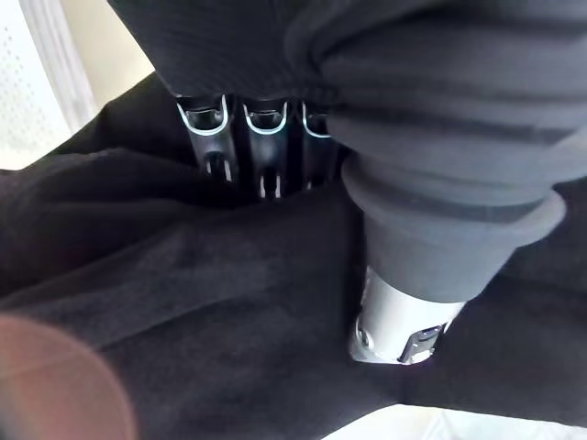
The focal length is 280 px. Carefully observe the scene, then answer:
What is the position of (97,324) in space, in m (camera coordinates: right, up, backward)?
(-0.088, -0.042, -0.120)

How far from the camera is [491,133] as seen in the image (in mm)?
63

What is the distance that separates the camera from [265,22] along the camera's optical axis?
0.214ft

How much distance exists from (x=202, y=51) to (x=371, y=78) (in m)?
0.043

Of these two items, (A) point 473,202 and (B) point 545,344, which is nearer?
(A) point 473,202

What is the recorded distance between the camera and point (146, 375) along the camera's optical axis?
0.131 m

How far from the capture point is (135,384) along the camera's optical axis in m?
0.132

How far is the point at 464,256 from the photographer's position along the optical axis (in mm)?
79

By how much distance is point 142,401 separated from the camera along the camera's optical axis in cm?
13.3

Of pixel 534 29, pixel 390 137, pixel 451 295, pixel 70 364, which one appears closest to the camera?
pixel 534 29

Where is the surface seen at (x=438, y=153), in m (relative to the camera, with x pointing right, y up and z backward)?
(0.033, 0.018, -0.067)

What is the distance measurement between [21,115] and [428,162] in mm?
482

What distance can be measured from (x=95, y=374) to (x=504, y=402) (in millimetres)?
171

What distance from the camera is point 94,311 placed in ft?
0.386

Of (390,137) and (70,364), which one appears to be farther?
(70,364)

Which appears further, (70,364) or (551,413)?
(70,364)

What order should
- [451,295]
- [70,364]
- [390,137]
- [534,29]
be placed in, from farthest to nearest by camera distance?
[70,364] → [451,295] → [390,137] → [534,29]

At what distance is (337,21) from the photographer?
62 mm

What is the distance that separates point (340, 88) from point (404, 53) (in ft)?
0.063

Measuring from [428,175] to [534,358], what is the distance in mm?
70

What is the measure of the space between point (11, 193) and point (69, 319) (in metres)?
0.060

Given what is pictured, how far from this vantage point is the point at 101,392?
0.133 meters

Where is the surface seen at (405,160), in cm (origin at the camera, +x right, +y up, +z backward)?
(2.6, 1.7, -6.9)
